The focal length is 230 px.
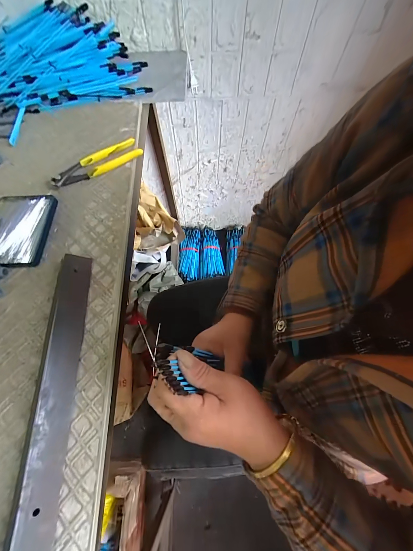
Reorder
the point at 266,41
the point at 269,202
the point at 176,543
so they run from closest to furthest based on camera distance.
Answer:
the point at 269,202 → the point at 266,41 → the point at 176,543

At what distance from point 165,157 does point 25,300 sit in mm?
719

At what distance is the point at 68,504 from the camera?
234 millimetres

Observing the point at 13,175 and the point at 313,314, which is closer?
the point at 313,314

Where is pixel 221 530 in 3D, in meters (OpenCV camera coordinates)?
(0.055, 0.919, 0.824)

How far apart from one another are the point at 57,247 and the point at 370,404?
0.424m

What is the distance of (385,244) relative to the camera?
0.535ft

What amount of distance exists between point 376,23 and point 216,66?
381mm

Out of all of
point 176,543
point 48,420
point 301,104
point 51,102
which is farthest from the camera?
point 176,543

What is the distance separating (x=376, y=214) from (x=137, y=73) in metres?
0.595

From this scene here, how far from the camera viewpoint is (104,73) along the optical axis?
0.479 meters

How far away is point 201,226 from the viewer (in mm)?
1229

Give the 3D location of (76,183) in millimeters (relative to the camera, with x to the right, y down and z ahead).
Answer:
(-229, -162, 404)

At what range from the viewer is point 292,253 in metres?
0.256

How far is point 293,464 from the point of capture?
0.198 m

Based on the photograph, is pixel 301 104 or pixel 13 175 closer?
pixel 13 175

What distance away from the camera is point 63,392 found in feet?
0.881

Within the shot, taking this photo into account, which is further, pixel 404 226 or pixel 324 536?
pixel 324 536

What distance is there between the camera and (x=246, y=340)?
0.969 feet

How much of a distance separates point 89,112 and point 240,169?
583mm

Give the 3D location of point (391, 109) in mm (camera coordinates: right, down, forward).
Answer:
(136, -122, 168)

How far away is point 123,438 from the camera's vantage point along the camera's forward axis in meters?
0.889

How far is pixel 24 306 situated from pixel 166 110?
673mm
